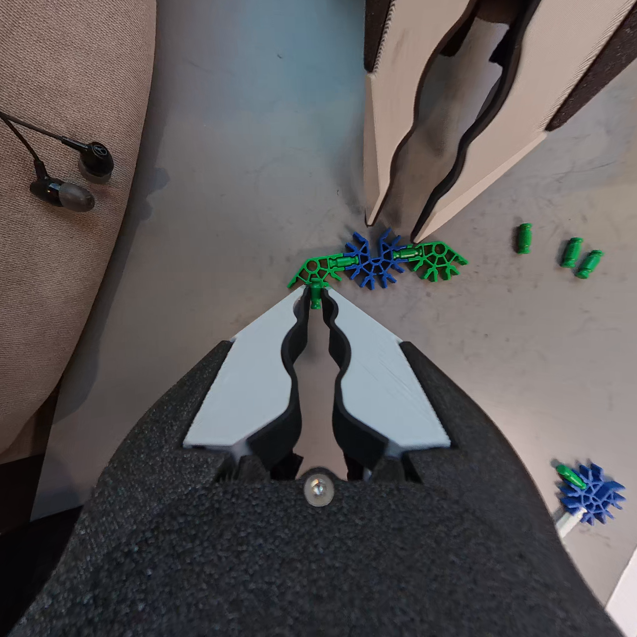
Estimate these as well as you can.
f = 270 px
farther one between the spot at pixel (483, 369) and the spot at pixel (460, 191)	The spot at pixel (483, 369).
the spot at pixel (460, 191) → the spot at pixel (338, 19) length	12.9 centimetres.
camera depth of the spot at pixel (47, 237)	12.3 centimetres.
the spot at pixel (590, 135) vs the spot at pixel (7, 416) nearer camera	The spot at pixel (7, 416).
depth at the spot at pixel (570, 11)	7.9 centimetres.
